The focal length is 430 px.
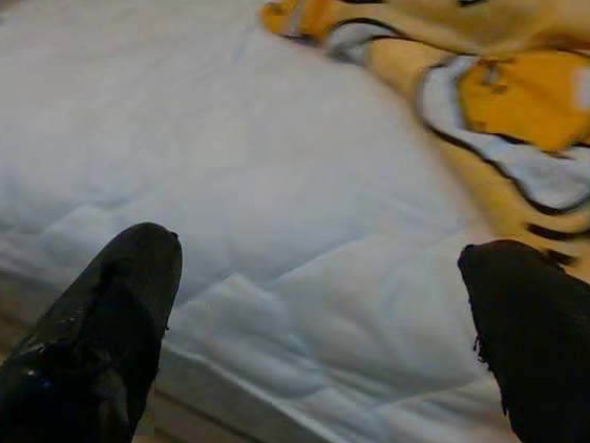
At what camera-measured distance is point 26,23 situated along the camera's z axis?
87.2cm

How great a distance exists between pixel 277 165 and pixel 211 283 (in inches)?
4.52

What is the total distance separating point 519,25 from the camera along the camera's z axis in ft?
1.218

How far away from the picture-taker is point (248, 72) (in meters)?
0.512

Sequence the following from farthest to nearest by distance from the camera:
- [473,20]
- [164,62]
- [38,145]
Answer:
[164,62]
[38,145]
[473,20]

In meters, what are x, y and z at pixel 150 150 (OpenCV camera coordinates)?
(-0.146, -0.072, 0.426)

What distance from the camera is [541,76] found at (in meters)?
0.342

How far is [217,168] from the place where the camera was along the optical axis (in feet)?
1.258

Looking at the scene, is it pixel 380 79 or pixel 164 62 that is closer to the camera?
pixel 380 79

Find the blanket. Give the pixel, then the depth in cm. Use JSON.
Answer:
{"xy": [499, 90], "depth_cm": 34.7}

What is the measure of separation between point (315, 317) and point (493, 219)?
13.5cm

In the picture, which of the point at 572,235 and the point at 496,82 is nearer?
the point at 572,235

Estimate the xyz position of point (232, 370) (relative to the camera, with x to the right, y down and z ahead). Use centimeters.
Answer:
(-5.3, 12.5, 35.8)

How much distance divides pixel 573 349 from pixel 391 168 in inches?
10.94

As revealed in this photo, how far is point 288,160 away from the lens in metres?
0.369

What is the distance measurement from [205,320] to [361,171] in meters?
0.176

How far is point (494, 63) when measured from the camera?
0.376 meters

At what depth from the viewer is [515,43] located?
0.376 m
